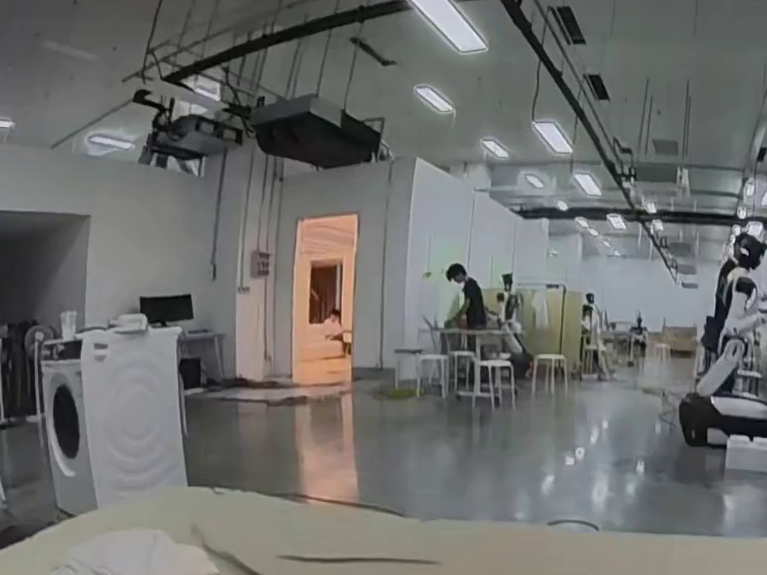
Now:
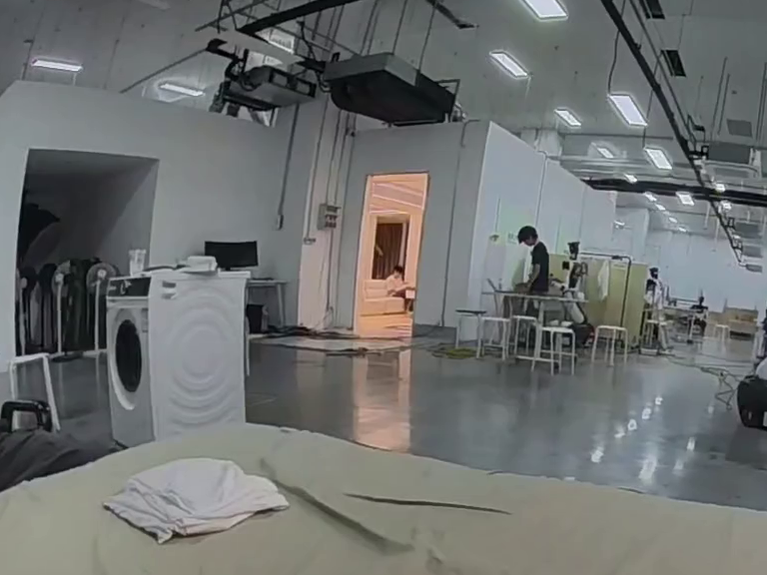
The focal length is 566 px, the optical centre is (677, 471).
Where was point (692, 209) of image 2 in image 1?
[624, 231]
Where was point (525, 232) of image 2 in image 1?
[455, 268]
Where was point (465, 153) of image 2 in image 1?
[394, 191]
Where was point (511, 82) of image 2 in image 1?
[437, 116]
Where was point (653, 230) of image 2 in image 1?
[587, 255]
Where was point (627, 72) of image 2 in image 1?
[551, 99]
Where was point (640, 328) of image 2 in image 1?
[580, 355]
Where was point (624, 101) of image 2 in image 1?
[550, 128]
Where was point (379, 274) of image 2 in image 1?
[315, 318]
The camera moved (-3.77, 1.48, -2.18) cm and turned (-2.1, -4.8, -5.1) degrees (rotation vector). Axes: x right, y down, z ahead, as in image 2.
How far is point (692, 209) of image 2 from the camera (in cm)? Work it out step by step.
Same point in image 1: (624, 231)
Lens distortion: too large to triangulate
Estimated depth ≈ 664.0 cm
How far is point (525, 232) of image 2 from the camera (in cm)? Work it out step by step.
Same point in image 1: (455, 268)
Lens distortion: too large to triangulate
Estimated depth ≈ 639.4 cm
